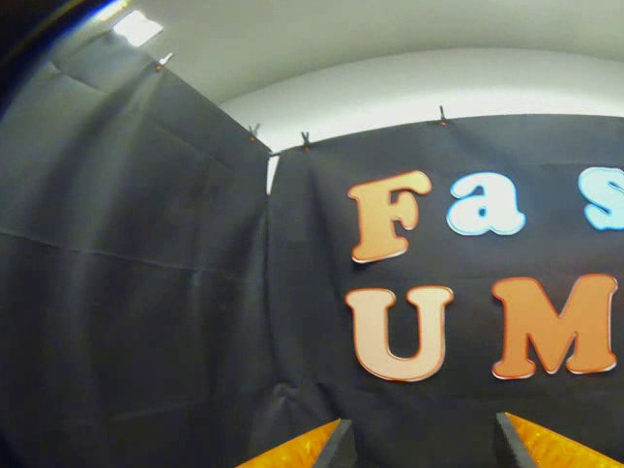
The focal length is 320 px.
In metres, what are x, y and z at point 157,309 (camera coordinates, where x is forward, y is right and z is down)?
(0.643, -0.376, 0.174)

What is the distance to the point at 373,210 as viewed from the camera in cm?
92.1

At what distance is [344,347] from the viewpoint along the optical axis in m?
0.849

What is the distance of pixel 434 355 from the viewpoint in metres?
0.693

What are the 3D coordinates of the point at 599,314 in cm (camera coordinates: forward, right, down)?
(47.8, 67.7, 20.2)

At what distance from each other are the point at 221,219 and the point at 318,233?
322mm

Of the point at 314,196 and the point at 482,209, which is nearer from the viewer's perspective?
the point at 482,209

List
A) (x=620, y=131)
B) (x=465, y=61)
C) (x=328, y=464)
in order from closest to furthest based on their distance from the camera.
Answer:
1. (x=328, y=464)
2. (x=620, y=131)
3. (x=465, y=61)

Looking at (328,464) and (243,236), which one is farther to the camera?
(243,236)

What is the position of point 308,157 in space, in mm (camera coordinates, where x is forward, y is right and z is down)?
(1134, -28, -325)

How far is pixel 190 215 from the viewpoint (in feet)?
2.696

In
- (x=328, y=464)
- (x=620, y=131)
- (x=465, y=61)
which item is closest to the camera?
(x=328, y=464)

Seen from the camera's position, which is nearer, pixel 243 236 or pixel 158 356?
pixel 158 356

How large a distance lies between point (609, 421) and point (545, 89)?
1984mm

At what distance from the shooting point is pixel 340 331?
0.874 meters

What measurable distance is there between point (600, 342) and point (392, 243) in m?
0.656

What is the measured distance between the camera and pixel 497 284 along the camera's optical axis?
652 mm

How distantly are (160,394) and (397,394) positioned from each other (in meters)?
0.628

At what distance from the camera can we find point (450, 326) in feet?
2.274

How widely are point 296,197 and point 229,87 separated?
8.784ft

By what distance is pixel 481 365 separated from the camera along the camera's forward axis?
61.9cm

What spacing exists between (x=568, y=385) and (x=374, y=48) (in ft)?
9.453

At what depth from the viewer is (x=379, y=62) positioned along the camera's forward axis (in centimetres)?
212.5
